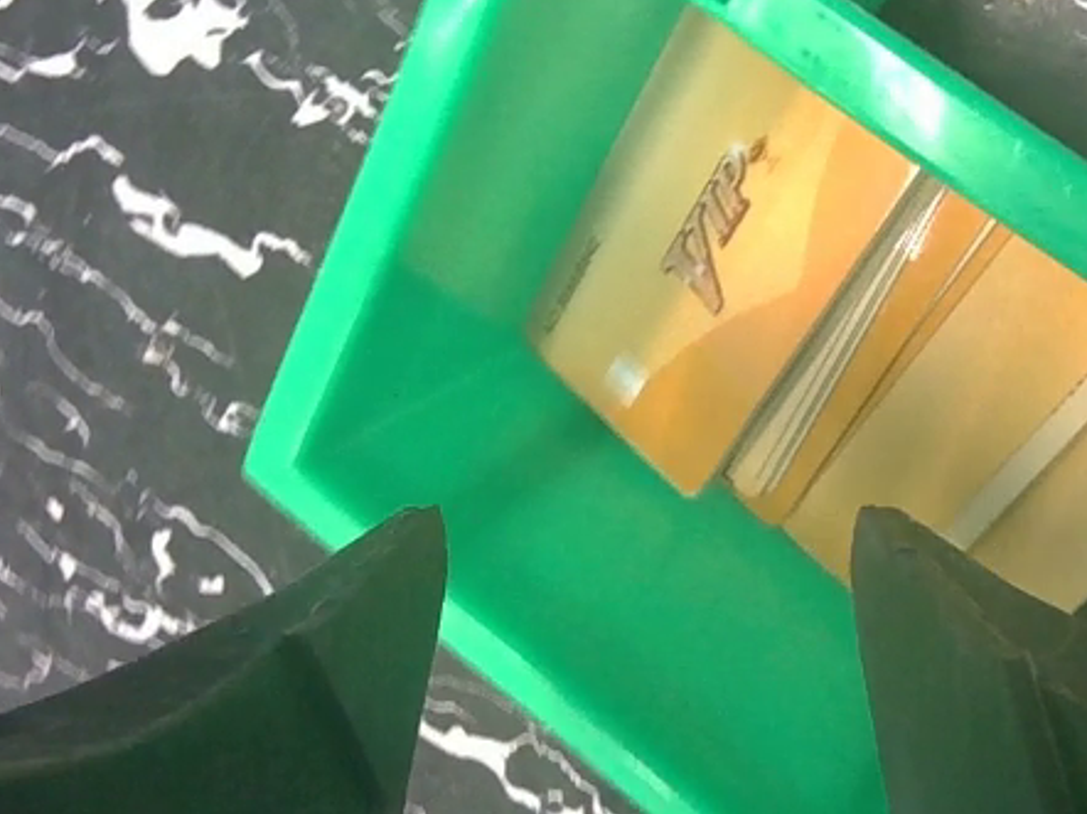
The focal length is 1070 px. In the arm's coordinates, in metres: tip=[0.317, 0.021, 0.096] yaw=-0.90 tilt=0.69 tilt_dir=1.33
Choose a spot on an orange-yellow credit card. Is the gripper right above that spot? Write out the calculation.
Orange-yellow credit card: pixel (748, 188)
Going straight down, the gripper lands at: (768, 386)
Gap right in the picture ≈ -0.006 m
Gap up in the picture ≈ 0.038 m
Picture right, in the arm's axes = (cos(yaw), sin(yaw)) = (cos(-0.90), sin(-0.90)) = (0.622, -0.783)
Picture up, in the arm's axes = (-sin(yaw), cos(yaw)) = (0.783, 0.622)
Move = gap right · picture right + gap up · picture up = -0.006 · (0.622, -0.783) + 0.038 · (0.783, 0.622) = (0.026, 0.028) m
Goal = tip + move = (0.317, 0.021) + (0.026, 0.028) = (0.343, 0.049) m
Distance to move = √(0.026² + 0.028²) = 0.038 m
Lined up (within 0.02 m)? 0.038 ≥ 0.02, so no
